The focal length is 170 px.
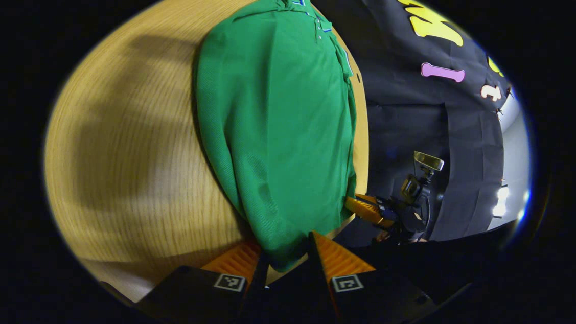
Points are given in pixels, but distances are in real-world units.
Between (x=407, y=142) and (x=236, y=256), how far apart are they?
1181 mm

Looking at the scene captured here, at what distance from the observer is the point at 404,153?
97.0 centimetres

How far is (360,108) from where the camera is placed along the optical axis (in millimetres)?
511

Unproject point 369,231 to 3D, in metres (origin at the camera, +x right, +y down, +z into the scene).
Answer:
(0.568, 0.544, 0.946)

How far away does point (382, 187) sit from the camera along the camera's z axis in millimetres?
1035

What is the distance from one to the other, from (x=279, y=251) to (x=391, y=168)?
3.868 ft

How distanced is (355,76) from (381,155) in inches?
29.70

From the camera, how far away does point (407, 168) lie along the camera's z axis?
3.135ft

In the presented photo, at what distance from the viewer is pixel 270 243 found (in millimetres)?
108

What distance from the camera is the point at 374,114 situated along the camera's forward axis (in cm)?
89.9

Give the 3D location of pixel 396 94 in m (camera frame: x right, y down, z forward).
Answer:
(0.639, -0.469, 0.743)

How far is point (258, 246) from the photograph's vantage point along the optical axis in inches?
4.16

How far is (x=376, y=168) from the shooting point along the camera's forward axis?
1.071 metres

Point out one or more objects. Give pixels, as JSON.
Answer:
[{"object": "bench", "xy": [130, 152]}]

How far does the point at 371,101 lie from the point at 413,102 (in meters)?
0.290
